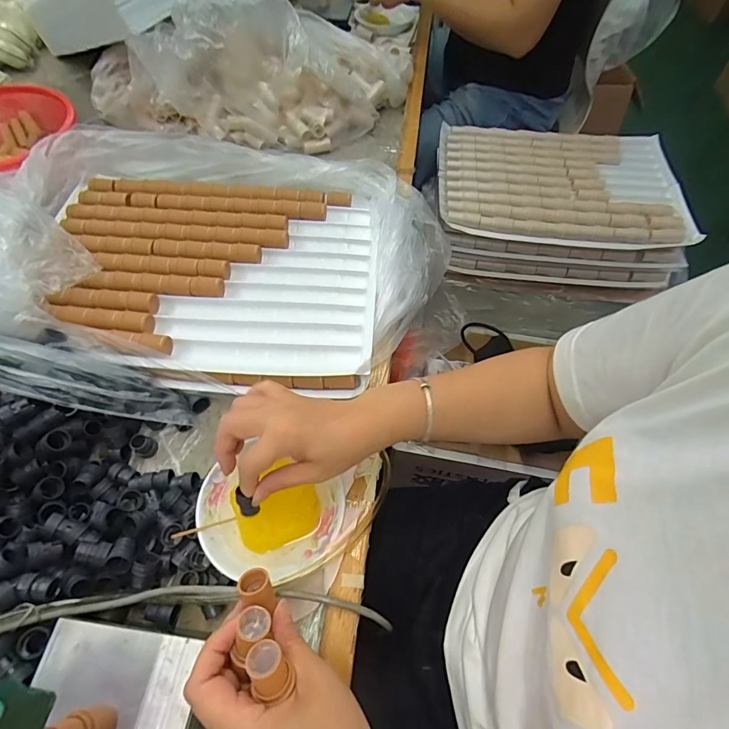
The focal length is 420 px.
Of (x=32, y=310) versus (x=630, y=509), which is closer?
(x=630, y=509)

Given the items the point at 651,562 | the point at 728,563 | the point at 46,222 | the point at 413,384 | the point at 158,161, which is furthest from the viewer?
the point at 158,161

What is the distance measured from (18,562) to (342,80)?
29.77 inches

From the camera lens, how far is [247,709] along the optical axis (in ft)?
0.773

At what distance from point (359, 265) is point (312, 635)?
1.334 ft

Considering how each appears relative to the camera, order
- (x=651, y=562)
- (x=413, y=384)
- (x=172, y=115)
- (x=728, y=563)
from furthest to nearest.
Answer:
(x=172, y=115), (x=413, y=384), (x=651, y=562), (x=728, y=563)

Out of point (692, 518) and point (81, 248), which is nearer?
point (692, 518)

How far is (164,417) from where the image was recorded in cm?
43.5

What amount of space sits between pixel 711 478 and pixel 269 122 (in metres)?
0.740

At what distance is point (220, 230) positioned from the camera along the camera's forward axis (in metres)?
0.547

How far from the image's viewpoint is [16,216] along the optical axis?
459 mm

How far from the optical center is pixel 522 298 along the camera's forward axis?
839 mm

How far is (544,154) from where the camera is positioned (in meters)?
0.827

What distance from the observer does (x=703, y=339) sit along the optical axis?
0.697 feet

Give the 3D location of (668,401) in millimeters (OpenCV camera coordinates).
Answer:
(159, 19, 218)

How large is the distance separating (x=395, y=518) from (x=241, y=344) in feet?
0.865

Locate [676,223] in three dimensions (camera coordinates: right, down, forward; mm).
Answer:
(549, -248, 732)

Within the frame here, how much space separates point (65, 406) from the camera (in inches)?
15.68

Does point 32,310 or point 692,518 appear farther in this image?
point 32,310

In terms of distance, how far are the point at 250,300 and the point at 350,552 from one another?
306 millimetres

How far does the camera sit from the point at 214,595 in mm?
350

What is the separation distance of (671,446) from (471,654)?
24.2 cm

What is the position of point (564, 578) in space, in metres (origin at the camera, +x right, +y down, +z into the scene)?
(0.114, 0.121, 0.237)
